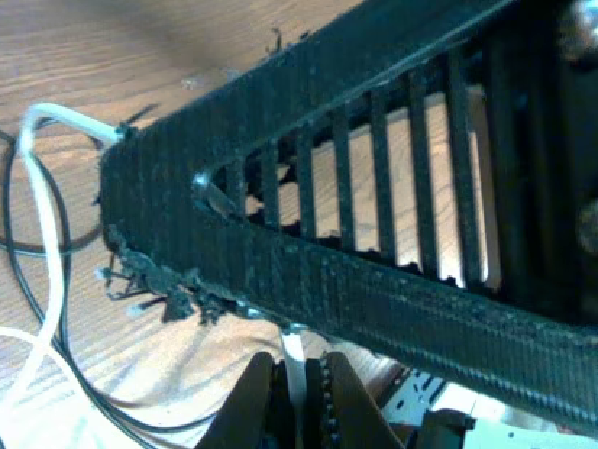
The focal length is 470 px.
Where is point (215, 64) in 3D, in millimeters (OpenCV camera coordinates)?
(-98, -188, 546)

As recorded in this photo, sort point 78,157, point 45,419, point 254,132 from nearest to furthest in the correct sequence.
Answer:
point 254,132
point 45,419
point 78,157

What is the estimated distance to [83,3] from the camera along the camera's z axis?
0.461 metres

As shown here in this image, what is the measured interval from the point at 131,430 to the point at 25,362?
10.4 cm

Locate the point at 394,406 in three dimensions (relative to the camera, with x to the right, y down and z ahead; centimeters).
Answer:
(11.6, 22.0, 57.5)

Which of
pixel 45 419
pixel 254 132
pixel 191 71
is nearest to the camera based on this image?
pixel 254 132

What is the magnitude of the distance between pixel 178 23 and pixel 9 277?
1.065 feet

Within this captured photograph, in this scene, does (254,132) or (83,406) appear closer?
(254,132)

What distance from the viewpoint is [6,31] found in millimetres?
411

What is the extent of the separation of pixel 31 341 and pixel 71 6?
12.46 inches

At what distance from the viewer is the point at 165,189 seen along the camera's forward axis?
64 mm

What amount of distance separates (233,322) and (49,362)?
17.1 centimetres

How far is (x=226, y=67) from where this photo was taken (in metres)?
0.556

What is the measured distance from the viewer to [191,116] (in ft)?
0.208

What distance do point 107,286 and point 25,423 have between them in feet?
0.391

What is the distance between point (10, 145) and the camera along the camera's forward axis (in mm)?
393

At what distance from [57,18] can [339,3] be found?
0.431m

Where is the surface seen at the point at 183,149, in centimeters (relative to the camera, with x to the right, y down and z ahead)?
(-1.6, -1.0, 6.4)

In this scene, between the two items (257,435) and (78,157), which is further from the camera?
(78,157)

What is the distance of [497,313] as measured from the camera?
5.2 centimetres

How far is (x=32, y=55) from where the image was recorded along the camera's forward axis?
0.420 metres

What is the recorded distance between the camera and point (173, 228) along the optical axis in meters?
0.064

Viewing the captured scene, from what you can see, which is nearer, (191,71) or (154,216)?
(154,216)
